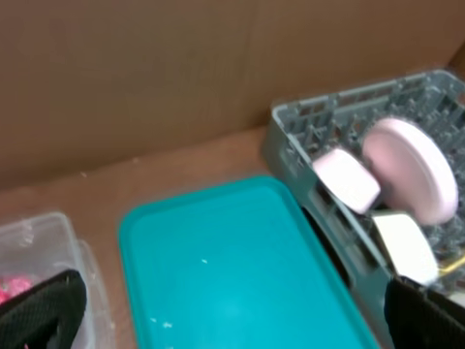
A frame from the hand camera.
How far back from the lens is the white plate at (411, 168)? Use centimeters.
45.7 cm
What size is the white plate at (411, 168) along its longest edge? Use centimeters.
17.2 cm
